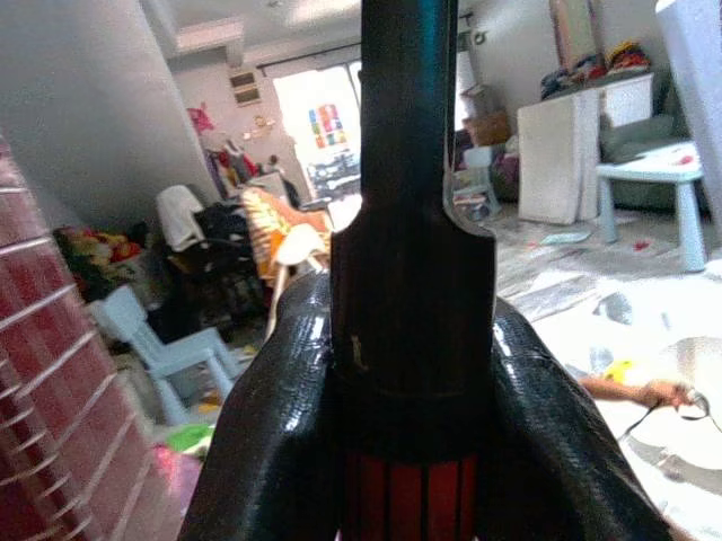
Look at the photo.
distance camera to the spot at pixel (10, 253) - 386 mm.
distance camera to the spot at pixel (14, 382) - 334 mm.
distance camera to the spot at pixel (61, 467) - 356 mm.
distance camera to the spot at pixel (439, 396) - 59 mm.
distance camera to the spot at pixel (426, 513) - 62 mm.
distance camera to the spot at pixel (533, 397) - 58 mm.
